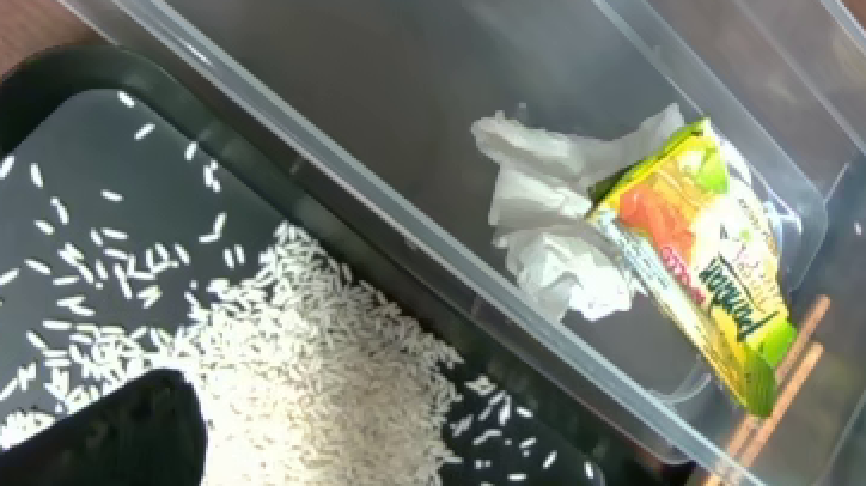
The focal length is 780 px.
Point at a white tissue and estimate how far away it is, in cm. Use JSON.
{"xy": [551, 163], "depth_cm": 27.7}
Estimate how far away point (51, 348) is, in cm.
22.9
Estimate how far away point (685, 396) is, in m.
0.33
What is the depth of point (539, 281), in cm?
26.3
